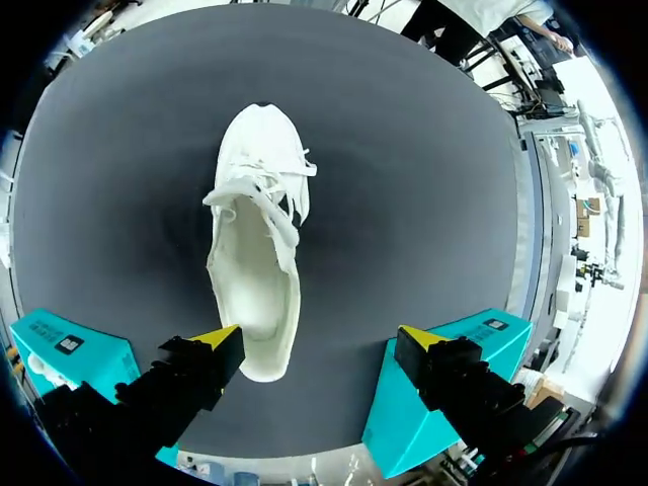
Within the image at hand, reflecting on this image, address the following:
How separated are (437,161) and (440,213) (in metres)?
0.095

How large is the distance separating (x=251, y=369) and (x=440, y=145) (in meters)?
0.441

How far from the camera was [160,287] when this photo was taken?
22.2 cm

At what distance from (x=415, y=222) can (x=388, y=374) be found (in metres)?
0.256

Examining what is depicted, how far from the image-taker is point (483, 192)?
36.8cm

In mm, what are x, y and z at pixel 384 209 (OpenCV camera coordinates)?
(90, -56, 297)

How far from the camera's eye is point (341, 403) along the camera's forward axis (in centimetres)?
31.6

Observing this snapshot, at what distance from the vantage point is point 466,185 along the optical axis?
347 millimetres

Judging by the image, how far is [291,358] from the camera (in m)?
0.280

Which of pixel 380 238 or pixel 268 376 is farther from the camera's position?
pixel 380 238

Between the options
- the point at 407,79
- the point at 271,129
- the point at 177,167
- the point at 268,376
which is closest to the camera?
the point at 268,376

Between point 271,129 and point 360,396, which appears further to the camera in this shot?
point 360,396

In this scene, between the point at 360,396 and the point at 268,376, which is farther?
the point at 360,396

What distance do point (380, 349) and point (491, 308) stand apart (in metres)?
0.367

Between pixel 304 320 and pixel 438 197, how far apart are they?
0.297 m

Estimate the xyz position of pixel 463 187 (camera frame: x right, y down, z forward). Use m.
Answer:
(0.280, -0.119, 0.345)

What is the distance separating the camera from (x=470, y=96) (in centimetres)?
35.1

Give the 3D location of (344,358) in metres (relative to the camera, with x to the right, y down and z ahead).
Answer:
(0.036, 0.174, 0.304)

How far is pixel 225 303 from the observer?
0.176m

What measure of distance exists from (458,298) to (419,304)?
0.376 feet

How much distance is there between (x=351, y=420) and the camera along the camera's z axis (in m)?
0.330

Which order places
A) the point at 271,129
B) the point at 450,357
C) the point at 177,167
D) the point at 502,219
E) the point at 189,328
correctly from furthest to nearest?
1. the point at 502,219
2. the point at 189,328
3. the point at 177,167
4. the point at 271,129
5. the point at 450,357

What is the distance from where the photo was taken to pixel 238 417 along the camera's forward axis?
0.871 feet
